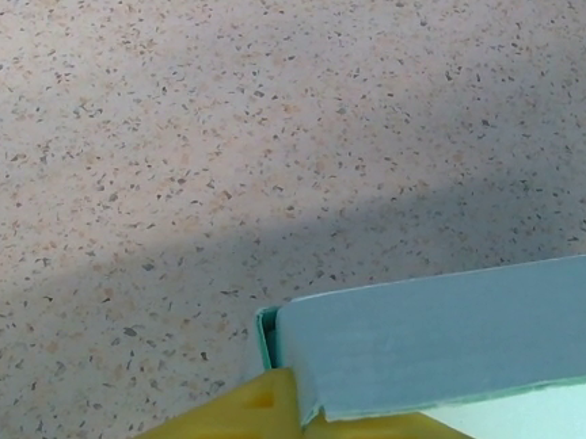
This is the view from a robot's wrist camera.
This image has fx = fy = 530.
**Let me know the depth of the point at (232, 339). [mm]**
~203mm

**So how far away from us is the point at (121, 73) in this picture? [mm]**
~250mm

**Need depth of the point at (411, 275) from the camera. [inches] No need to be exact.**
~9in

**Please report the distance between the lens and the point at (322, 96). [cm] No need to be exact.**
~26cm

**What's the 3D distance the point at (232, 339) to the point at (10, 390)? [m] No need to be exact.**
~0.08m

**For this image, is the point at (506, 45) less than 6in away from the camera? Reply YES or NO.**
NO

